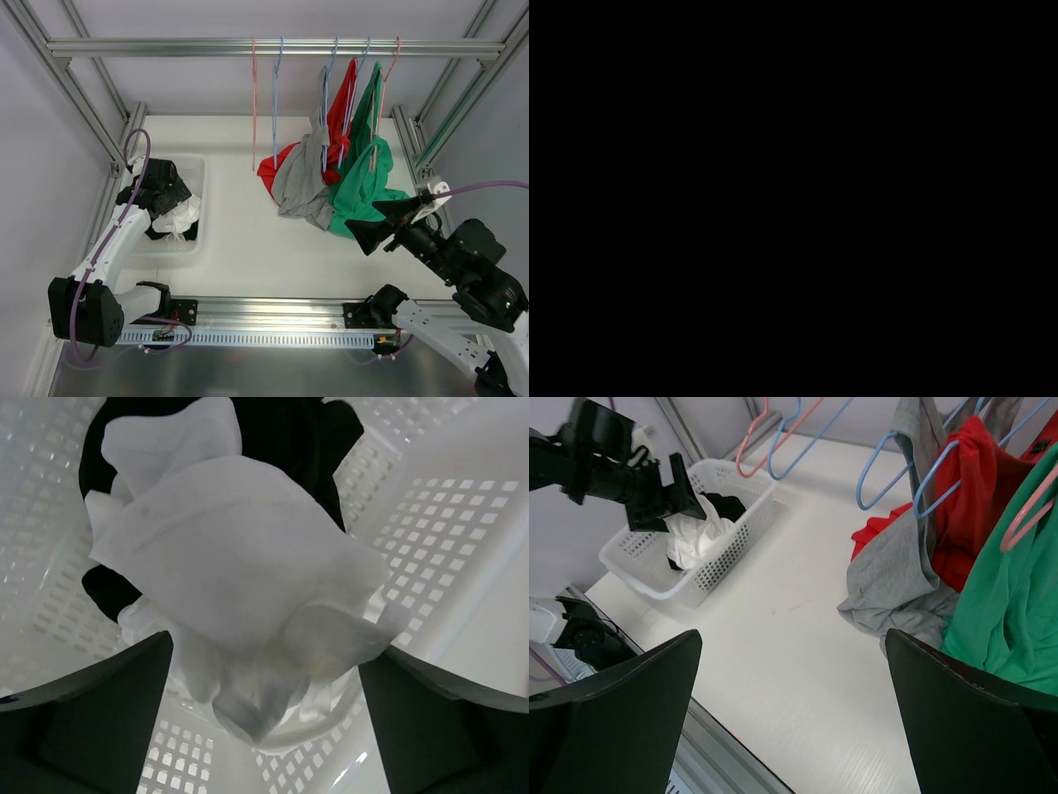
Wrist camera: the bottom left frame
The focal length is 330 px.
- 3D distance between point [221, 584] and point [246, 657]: 0.030m.
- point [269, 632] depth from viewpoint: 0.123m.
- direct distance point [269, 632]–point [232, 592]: 0.021m.
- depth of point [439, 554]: 0.199m.
